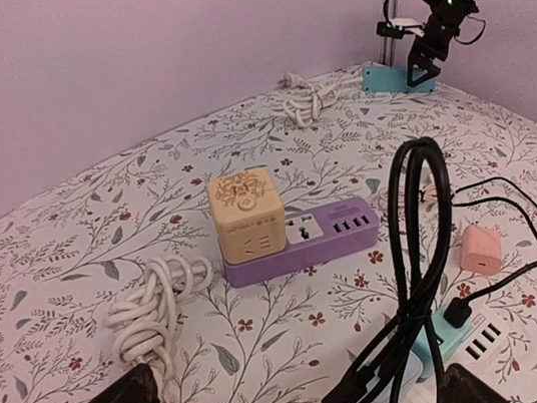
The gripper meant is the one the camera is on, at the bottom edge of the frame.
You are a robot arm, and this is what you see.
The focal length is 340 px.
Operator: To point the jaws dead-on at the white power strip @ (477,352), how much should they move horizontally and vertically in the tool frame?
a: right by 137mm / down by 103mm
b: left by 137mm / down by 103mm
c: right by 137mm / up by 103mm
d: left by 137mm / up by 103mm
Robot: a: right by 137mm / down by 103mm
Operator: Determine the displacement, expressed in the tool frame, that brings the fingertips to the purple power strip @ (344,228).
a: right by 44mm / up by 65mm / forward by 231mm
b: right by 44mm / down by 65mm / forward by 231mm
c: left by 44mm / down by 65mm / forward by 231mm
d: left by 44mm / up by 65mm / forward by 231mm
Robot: b: right by 44mm / down by 65mm / forward by 231mm
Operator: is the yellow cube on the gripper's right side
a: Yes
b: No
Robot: b: No
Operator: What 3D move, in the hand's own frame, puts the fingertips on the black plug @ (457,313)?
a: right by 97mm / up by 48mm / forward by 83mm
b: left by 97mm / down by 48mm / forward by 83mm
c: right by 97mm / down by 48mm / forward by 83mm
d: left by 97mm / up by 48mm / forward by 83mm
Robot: c: right by 97mm / down by 48mm / forward by 83mm
